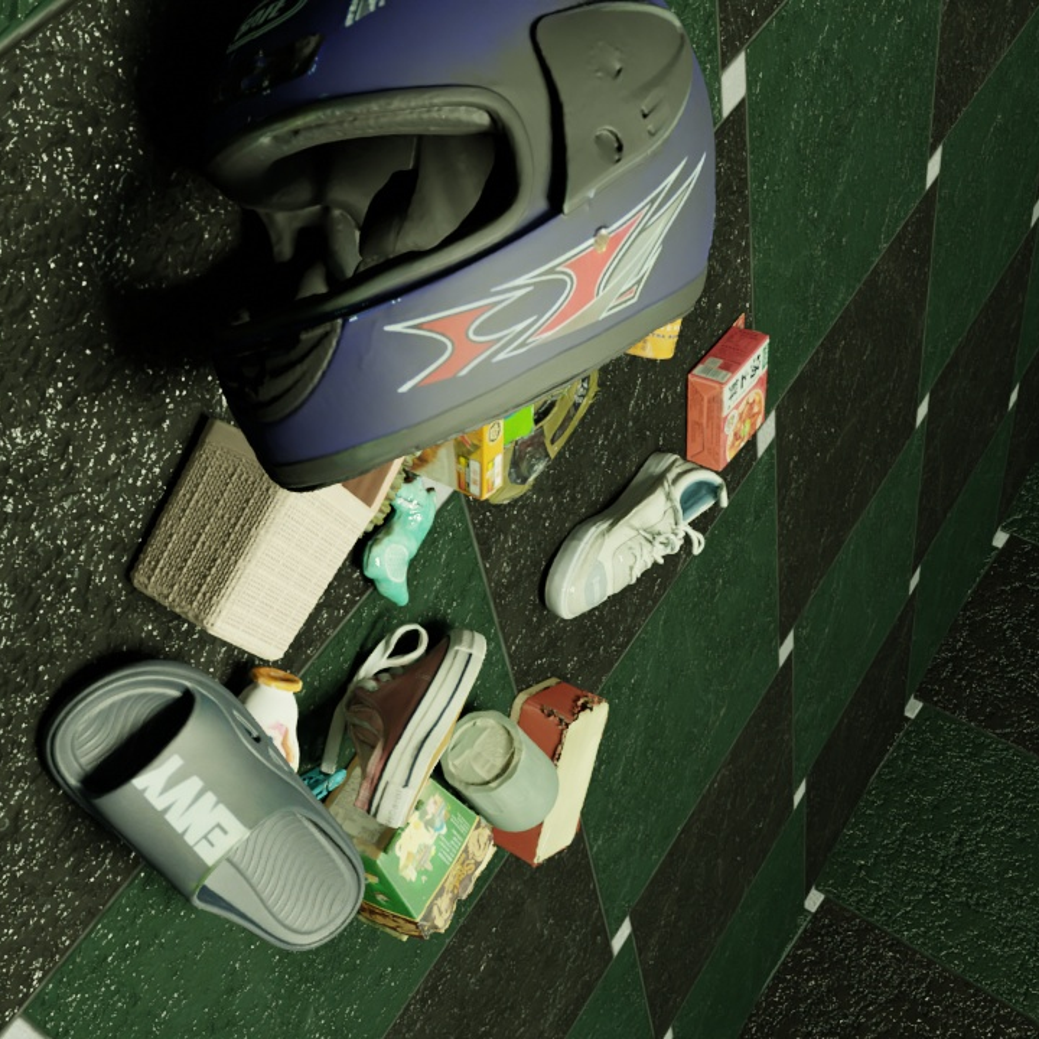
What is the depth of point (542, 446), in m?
1.063
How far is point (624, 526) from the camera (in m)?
1.232
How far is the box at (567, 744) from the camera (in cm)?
130.0
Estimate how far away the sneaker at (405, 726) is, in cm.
101.0
